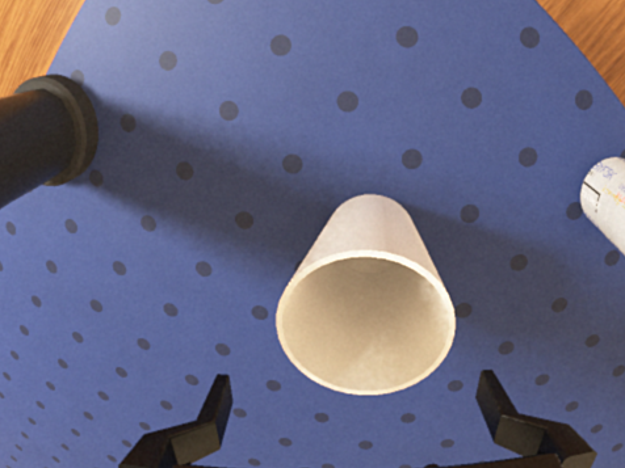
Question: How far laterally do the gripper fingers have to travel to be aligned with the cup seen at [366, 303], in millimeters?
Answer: Right by 15 millimeters

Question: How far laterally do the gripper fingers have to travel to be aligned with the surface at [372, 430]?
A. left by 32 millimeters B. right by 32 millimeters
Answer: B

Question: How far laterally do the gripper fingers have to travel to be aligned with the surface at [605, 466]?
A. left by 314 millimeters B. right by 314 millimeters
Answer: B

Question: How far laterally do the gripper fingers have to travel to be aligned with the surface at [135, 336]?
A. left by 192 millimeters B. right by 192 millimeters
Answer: A

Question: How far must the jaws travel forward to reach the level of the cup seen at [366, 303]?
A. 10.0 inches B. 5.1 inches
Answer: B

